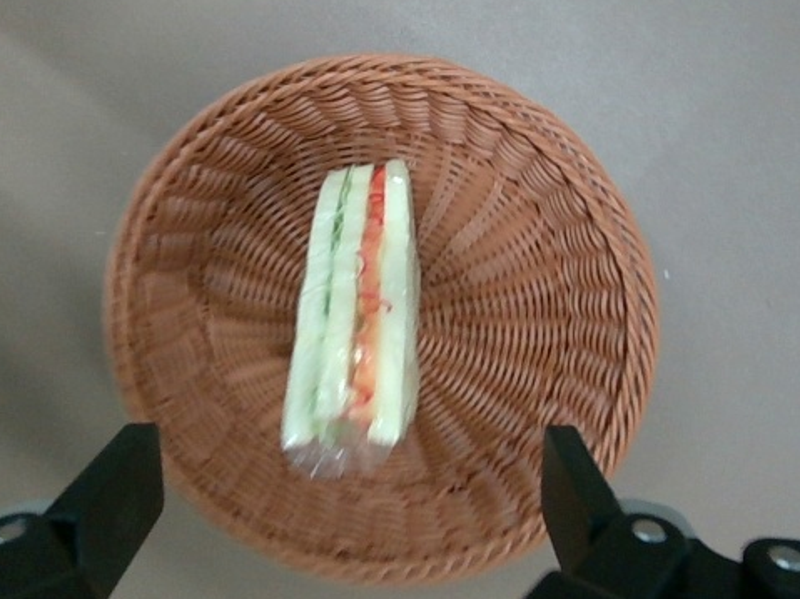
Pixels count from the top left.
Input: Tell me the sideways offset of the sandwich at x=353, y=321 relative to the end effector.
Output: Probably 1.1 centimeters left.
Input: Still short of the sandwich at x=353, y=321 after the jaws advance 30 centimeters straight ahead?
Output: no
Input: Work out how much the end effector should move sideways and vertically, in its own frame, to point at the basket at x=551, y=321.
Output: It's 9.9 centimeters right and 3.8 centimeters down in the gripper's frame.
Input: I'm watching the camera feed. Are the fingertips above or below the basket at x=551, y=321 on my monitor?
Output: The fingertips appear below the basket at x=551, y=321 in the 2D image.
